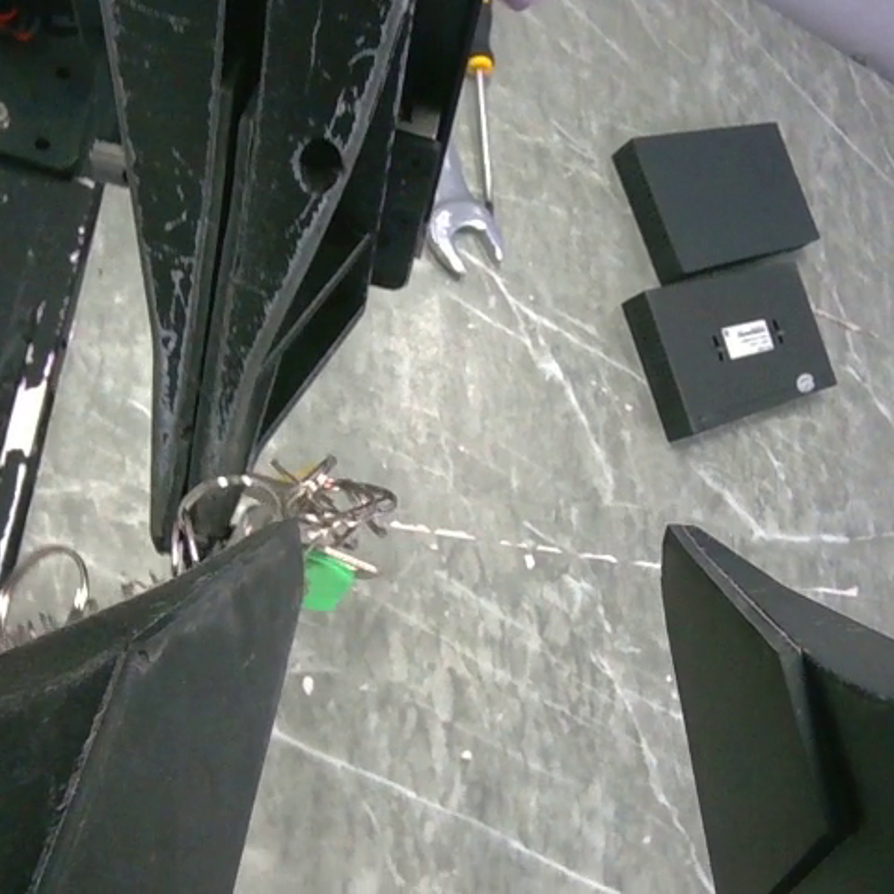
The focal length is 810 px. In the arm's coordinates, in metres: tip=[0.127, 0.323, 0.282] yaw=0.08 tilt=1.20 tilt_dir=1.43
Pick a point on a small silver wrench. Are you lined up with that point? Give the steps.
Small silver wrench: pixel (457, 215)
Going straight down, the gripper lands at: (220, 616)
Gap right in the image ~ 0.111 m
Gap up in the image ~ 0.238 m
Image right, in the arm's axes = (cos(yaw), sin(yaw)) = (cos(0.08), sin(0.08)) = (0.997, 0.080)
Image up, in the arm's axes = (-sin(yaw), cos(yaw)) = (-0.080, 0.997)
Move = gap right * image right + gap up * image up = 0.111 * (0.997, 0.080) + 0.238 * (-0.080, 0.997) = (0.092, 0.246) m
Goal = tip + move = (0.127, 0.323) + (0.092, 0.246) = (0.219, 0.569) m
Length of the move = sqrt(0.092**2 + 0.246**2) = 0.263 m
Lined up (within 0.02 m)? 0.263 >= 0.02, so no
